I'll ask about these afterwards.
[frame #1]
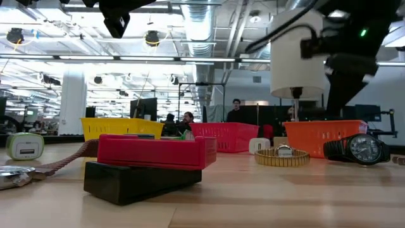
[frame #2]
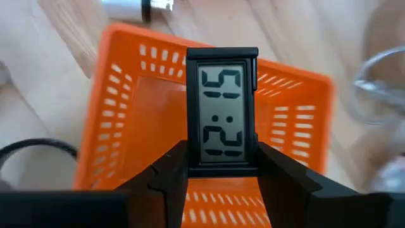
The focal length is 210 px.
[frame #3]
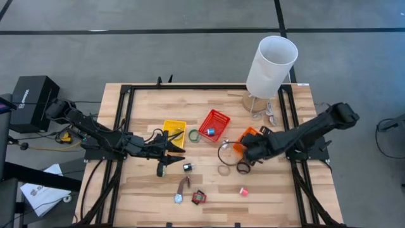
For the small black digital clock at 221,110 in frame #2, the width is 1.2 inches.
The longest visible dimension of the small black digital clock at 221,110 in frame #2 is 2.3 inches.
